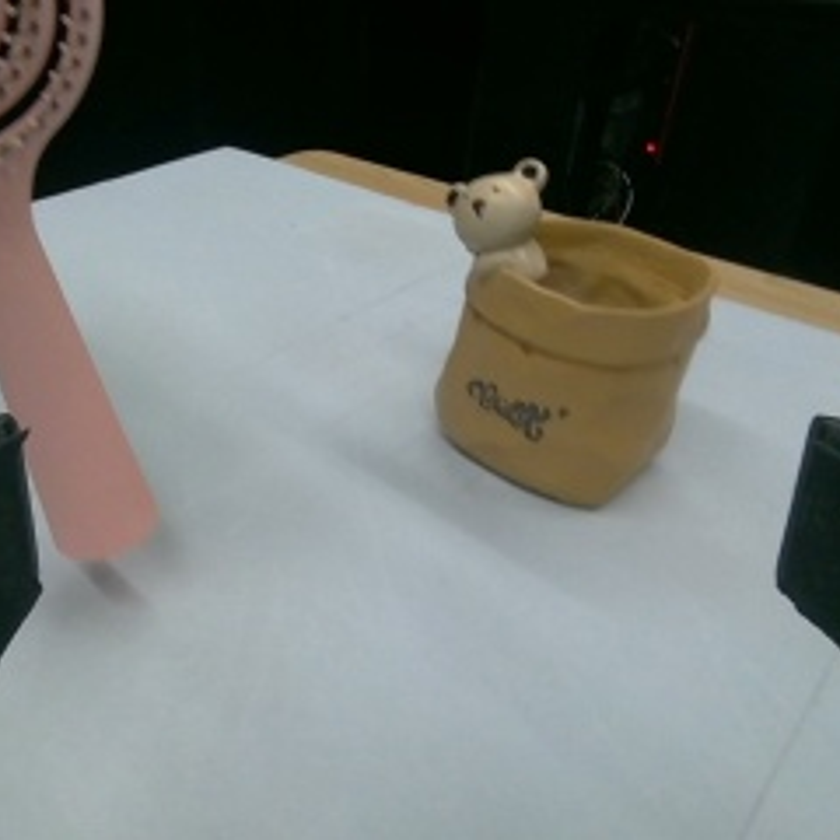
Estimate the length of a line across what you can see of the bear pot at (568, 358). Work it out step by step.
True size ≈ 9.7 cm
Edges: (484, 463), (604, 222)
Apparent size = √((604 - 484)² + (463 - 222)²) = 269 px
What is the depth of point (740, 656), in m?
0.214
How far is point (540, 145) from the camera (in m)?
1.550
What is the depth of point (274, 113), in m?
1.211
